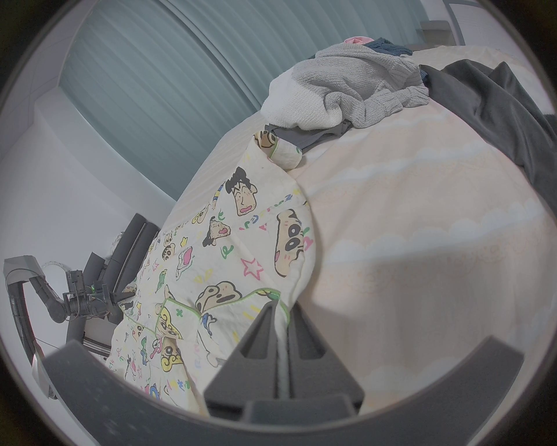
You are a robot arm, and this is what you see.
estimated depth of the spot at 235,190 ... 174 mm
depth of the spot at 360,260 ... 87 mm
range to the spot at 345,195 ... 122 mm
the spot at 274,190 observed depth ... 148 mm
